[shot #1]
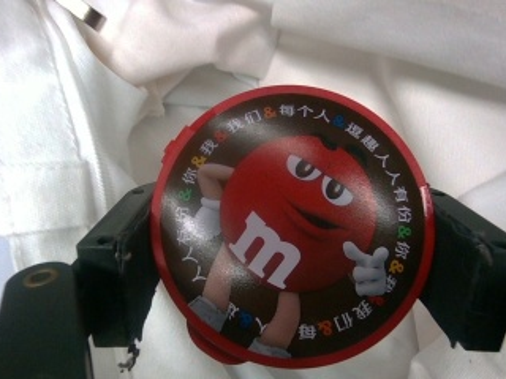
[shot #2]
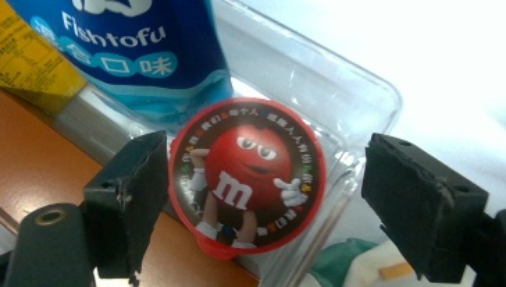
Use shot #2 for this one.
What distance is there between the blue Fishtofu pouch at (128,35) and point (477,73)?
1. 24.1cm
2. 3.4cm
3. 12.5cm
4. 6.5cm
1

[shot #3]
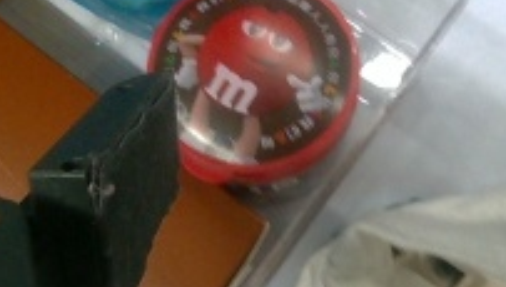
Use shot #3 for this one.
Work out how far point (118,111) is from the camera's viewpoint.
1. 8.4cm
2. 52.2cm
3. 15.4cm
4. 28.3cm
1

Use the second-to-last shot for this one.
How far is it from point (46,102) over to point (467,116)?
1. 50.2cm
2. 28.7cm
2

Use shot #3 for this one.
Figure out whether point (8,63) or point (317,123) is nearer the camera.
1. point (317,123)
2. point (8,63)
1

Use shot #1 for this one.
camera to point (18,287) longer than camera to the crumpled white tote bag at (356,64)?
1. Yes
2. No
2

